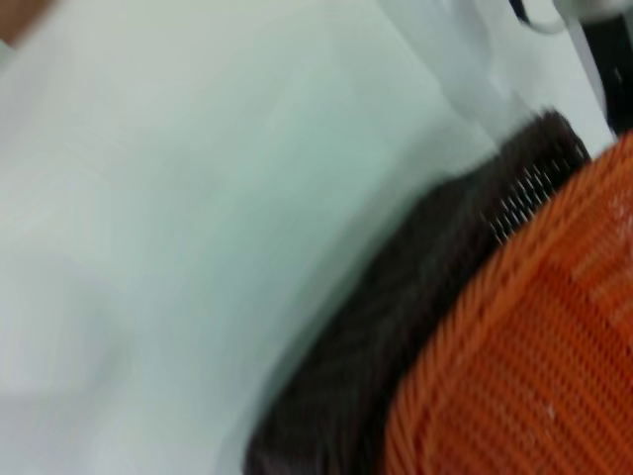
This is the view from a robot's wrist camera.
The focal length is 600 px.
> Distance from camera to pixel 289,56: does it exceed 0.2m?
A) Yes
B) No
A
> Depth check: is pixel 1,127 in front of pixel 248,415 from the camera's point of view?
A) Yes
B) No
A
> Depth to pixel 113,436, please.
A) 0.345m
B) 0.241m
B
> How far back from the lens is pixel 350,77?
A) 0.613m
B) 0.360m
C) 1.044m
B
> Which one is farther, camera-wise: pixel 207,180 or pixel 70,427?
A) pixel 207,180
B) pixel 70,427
A
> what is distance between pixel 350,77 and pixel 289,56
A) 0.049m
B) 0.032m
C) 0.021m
A
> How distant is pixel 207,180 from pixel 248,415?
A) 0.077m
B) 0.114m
B
